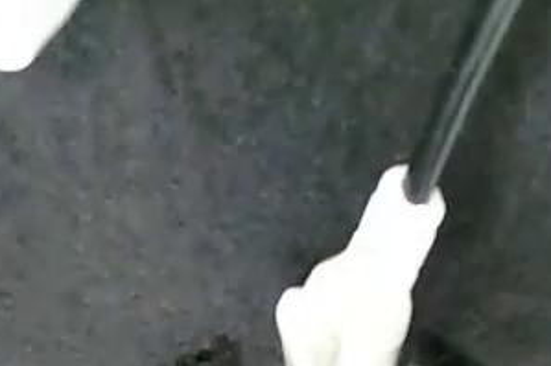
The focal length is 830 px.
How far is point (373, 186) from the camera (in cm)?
11.7
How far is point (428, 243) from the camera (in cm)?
11.4
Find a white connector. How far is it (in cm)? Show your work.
Location: (341, 322)
Opposite edges: (287, 290), (408, 323)
Apparent size = √((408 − 287)² + (323 − 290)²) = 125 px
Actual size ≈ 1.9 cm
Distance from the camera = focal length × actual size ÷ apparent size = 830 × 1.9 ÷ 125 = 12.6 cm
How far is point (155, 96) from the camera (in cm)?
11.1
